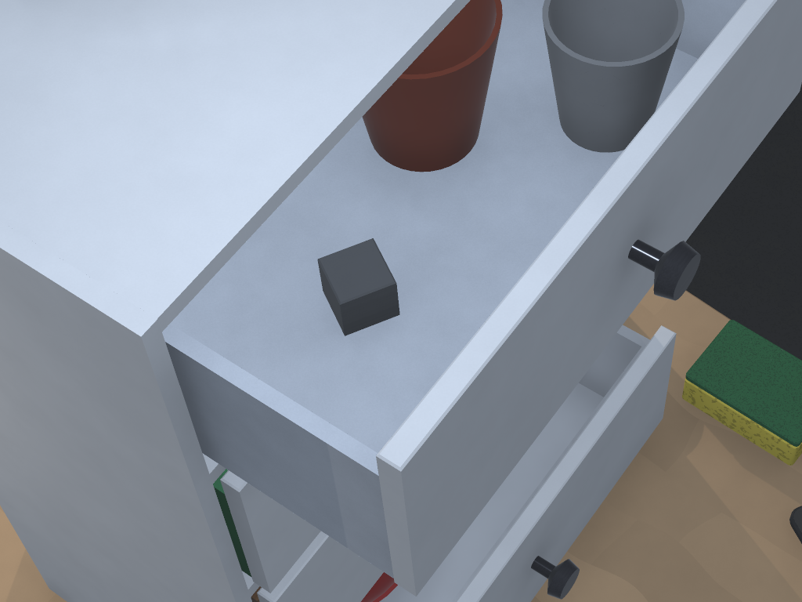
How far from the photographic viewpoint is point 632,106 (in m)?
0.81

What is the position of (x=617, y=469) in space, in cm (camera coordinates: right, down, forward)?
(15.7, 12.3, 116.7)

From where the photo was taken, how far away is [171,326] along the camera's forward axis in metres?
0.68

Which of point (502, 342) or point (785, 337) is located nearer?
point (502, 342)

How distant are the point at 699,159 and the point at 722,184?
6.6cm

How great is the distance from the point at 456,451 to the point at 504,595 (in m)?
0.43

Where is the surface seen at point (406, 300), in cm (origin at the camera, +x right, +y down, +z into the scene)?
(0.3, 0.0, 79.9)

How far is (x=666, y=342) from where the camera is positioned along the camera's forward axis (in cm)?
110.9

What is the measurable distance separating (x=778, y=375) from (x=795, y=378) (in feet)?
0.04

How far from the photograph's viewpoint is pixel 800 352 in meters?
2.27

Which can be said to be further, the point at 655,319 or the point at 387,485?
the point at 655,319

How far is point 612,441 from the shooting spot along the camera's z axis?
1108 millimetres

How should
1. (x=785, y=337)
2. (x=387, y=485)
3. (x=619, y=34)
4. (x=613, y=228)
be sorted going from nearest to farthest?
(x=387, y=485) < (x=613, y=228) < (x=619, y=34) < (x=785, y=337)

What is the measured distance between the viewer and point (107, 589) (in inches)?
41.21

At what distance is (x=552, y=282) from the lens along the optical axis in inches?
25.94

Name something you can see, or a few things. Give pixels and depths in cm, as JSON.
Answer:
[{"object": "sponge", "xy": [750, 389], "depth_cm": 119.4}]

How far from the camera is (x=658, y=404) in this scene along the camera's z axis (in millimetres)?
1175

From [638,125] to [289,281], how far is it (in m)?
0.20
